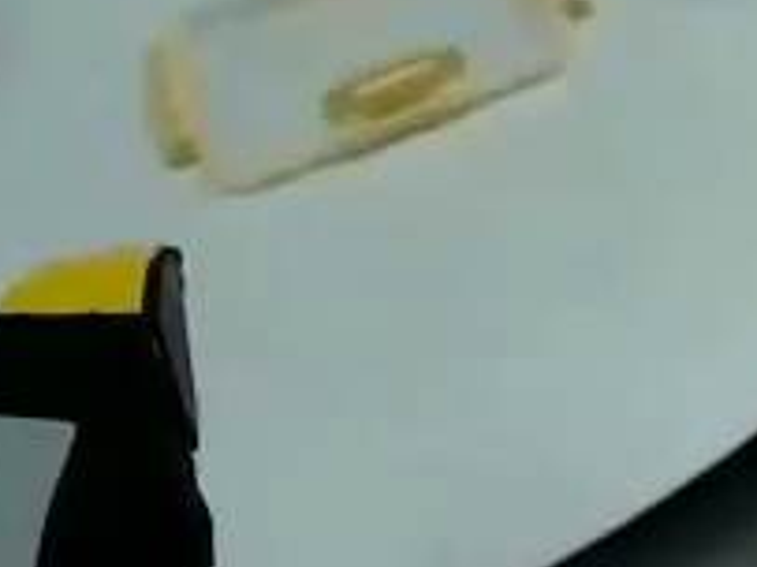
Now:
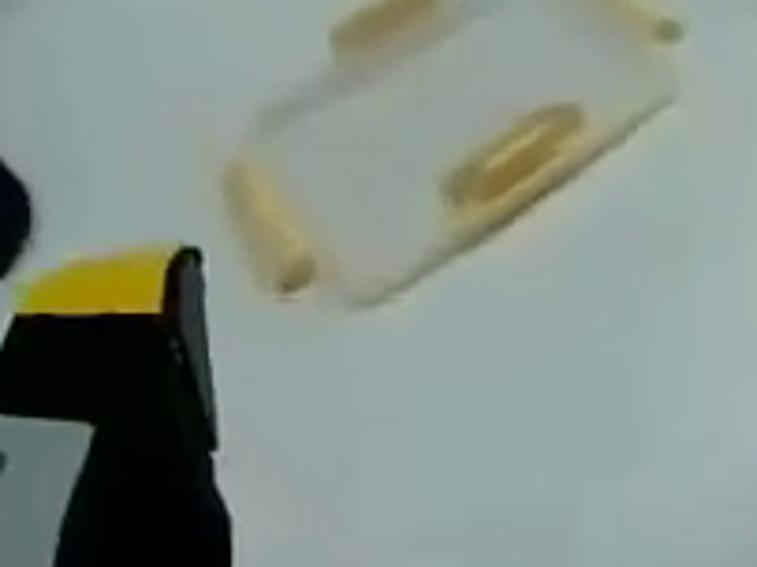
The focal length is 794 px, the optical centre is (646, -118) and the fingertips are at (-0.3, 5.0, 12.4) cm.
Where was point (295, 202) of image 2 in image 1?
[201, 94]
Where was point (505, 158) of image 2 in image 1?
[381, 86]
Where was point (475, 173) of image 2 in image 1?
[351, 94]
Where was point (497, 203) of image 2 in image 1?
[377, 126]
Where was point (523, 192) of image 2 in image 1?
[404, 121]
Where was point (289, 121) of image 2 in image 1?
[214, 24]
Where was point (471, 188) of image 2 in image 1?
[350, 107]
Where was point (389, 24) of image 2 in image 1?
out of view
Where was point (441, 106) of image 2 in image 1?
[348, 32]
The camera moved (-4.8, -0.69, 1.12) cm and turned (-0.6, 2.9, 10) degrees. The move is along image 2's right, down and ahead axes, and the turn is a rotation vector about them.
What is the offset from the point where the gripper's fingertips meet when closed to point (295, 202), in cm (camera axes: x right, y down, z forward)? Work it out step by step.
In image 1: (201, 94)
Lens distortion: too large to triangulate
Depth ≈ 28.0 cm
Right of the camera ≈ -14.3 cm
Down from the camera ≈ 13.0 cm
Offset = (right, down, depth) − fingertips = (-14.3, 13.0, 28.0) − (-0.3, 5.0, 12.4) = (-14.0, 8.0, 15.6) cm
Between the fingers? no
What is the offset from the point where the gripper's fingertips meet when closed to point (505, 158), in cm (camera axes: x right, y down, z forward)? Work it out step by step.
In image 1: (381, 86)
Lens distortion: large, but it mostly cancels out here
With the camera's turn undone = (381, 86) rotated by (0.6, -2.9, -10) degrees = (376, 128)
Parallax in x = 376 − 505 = -129 px
Pixels from centre = 376 − 646 = -270 px
Depth = (focal length × move right − pixels from centre × move ahead) / parallax = (794 × (-4.8) − (-270) × 1.12) / (-129) = (-3811.2 − (-302.4)) / (-129) = -3508.8 / (-129) = 27.2 cm
Right of the camera ≈ -5.1 cm
Down from the camera ≈ 10.0 cm
Offset = (right, down, depth) − fingertips = (-5.1, 10.0, 27.2) − (-0.3, 5.0, 12.4) = (-4.8, 5.0, 14.8) cm
Between the fingers? no
